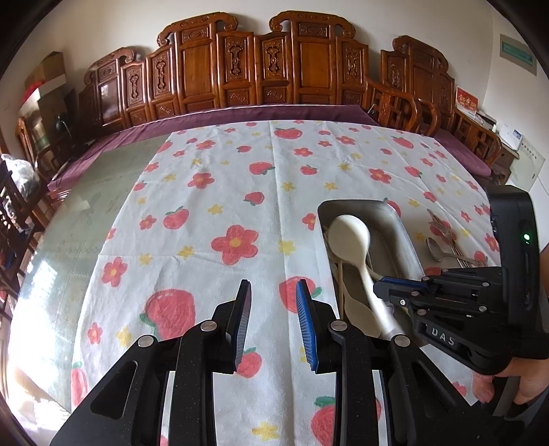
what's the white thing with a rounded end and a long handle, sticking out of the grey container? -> a big spoon or ladle
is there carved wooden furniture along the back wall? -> yes, there is
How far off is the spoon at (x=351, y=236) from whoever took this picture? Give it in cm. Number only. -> 25.5
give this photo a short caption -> robot gripper over a dining table
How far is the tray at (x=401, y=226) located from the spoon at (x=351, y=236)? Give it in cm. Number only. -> 7.8
